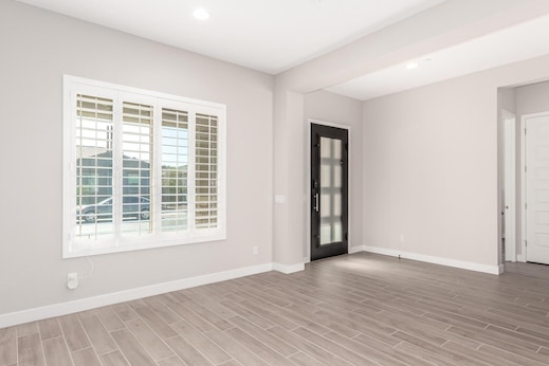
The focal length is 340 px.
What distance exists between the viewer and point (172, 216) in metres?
4.08

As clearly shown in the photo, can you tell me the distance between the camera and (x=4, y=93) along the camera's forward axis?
3.06 m

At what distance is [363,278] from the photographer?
4609mm

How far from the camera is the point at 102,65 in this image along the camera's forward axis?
11.8 feet

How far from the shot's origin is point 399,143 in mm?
6045

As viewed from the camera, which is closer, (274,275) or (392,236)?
(274,275)

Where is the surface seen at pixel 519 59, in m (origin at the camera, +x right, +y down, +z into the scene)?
(3.27, -1.64, 4.51)

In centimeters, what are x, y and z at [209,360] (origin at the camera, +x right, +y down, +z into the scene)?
(-47, 129, 247)

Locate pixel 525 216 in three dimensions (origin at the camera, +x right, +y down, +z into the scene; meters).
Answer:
(4.12, 0.55, 5.54)

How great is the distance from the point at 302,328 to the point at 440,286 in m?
2.22

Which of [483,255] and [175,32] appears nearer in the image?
[175,32]

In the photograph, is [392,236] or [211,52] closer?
[211,52]

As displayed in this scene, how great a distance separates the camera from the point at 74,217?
339cm

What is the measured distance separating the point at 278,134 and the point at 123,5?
2531 millimetres

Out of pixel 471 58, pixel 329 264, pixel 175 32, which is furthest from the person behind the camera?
pixel 329 264

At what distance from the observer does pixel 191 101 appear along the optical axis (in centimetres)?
425

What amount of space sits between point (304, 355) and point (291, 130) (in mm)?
3184

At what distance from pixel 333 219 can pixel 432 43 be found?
3.45 meters

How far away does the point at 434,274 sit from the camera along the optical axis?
4.81 m

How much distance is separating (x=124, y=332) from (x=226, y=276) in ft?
5.78

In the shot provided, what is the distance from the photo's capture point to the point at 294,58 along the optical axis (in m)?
4.48

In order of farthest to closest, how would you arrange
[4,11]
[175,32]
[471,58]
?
1. [471,58]
2. [175,32]
3. [4,11]

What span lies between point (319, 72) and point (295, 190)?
5.57 ft
